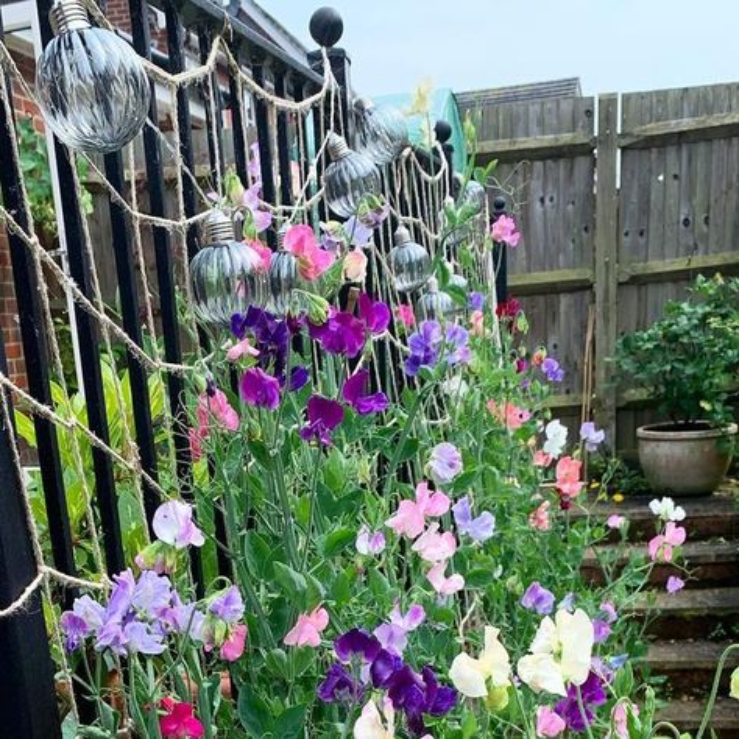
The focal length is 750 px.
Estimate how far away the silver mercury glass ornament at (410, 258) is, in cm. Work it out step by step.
Endpoints: (400, 224), (415, 290)
Actual size ≈ 10.2 cm
Size in the image = √((415 - 400)² + (290 - 224)²) = 68 px
Depth = focal length × actual size / size in the image = 750 × 10.2 / 68 = 112.5 cm
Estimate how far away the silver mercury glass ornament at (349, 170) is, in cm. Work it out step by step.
Endpoints: (341, 136), (342, 218)
Actual size ≈ 9.5 cm
Size in the image = √((342 - 341)² + (218 - 136)²) = 82 px
Depth = focal length × actual size / size in the image = 750 × 9.5 / 82 = 86.9 cm
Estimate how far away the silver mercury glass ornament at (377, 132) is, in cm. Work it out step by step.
Endpoints: (381, 106), (381, 166)
Actual size ≈ 8.5 cm
Size in the image = 166 - 106 = 60 px
Depth = focal length × actual size / size in the image = 750 × 8.5 / 60 = 106.2 cm
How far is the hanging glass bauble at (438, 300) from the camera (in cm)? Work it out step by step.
Endpoints: (434, 276), (434, 319)
Actual size ≈ 7.3 cm
Size in the image = 319 - 276 = 43 px
Depth = focal length × actual size / size in the image = 750 × 7.3 / 43 = 127.3 cm
